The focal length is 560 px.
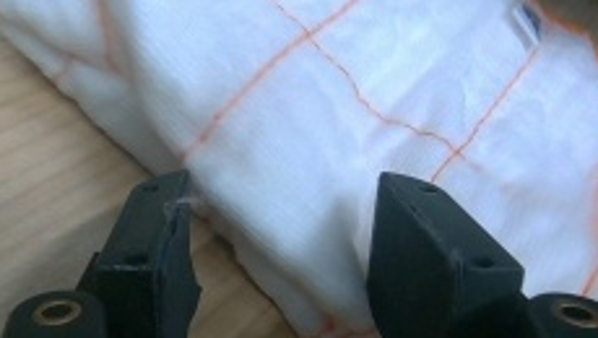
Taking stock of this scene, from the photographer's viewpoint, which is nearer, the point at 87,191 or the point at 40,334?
the point at 40,334

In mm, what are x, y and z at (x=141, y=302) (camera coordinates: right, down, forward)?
(-20, 17, 68)

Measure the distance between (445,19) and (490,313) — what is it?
9.2 cm

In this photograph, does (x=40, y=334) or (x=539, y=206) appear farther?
(x=539, y=206)

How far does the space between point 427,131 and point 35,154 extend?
0.265 ft

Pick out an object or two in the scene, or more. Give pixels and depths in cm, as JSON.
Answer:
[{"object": "cloth", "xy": [305, 35], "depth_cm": 11.6}]

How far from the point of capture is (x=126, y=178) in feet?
0.375

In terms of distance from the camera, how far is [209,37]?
0.101 metres

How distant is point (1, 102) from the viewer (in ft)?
0.376

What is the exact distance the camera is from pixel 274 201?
0.310 ft

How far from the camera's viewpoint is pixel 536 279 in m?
0.110

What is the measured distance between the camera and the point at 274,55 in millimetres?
106

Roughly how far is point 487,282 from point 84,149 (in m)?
0.084

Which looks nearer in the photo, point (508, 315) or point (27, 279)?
point (508, 315)

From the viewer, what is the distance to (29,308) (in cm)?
6.5

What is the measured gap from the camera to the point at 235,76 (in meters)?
0.100

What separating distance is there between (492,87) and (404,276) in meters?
0.070

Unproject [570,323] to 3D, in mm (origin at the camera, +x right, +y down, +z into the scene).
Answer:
(32, 18, 70)
